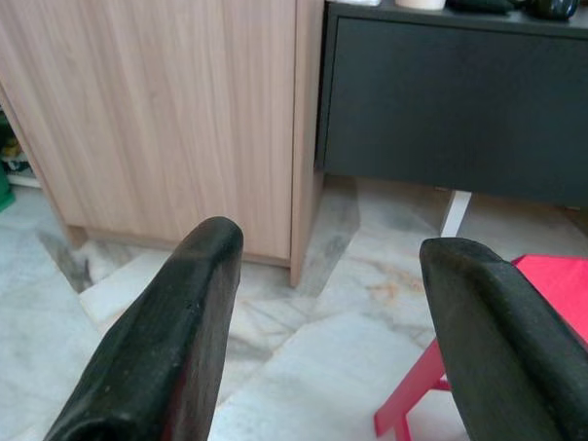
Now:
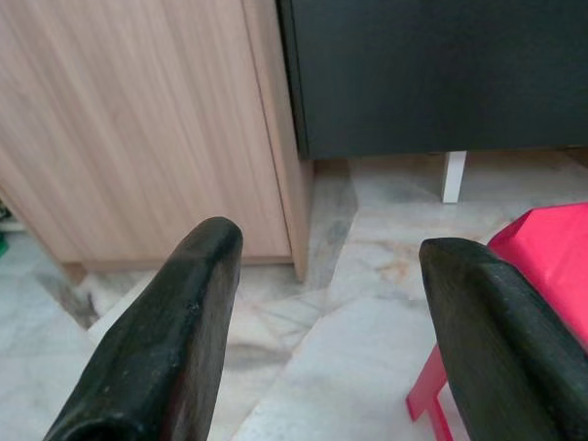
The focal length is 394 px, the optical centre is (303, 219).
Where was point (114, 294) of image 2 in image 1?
[110, 264]
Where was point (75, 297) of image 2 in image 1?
[72, 260]
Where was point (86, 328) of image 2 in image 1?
[78, 292]
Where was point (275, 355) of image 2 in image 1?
[256, 352]
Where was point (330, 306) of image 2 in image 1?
[317, 314]
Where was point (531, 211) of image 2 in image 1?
[525, 256]
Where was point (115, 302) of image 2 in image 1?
[110, 272]
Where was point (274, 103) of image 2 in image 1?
[304, 114]
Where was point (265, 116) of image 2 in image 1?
[294, 124]
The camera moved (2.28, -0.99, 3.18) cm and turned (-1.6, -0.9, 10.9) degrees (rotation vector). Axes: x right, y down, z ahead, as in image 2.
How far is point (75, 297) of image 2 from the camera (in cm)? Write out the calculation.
Same point in image 1: (72, 260)
Lens distortion: small
Without the rotation = (72, 260) rotated by (1.6, 0.9, -10.9) degrees = (92, 290)
Disparity in x = 92 − 75 = 17 px
Pixels from centre = 92 − 303 = -211 px
Depth = (focal length × move right − pixels from centre × move ahead) / disparity = (394 × 2.28 − (-211) × 3.18) / 17 = (898.32 − (-670.98)) / 17 = 1569.3 / 17 = 92.3 cm
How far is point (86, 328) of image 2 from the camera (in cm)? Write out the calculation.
Same point in image 1: (78, 292)
Lens distortion: small
Without the rotation = (78, 292) rotated by (1.6, 0.9, -10.9) degrees = (104, 320)
Disparity in x = 104 − 86 = 18 px
Pixels from centre = 104 − 303 = -199 px
Depth = (focal length × move right − pixels from centre × move ahead) / disparity = (394 × 2.28 − (-199) × 3.18) / 18 = (898.32 − (-632.82)) / 18 = 1531.14 / 18 = 85.1 cm
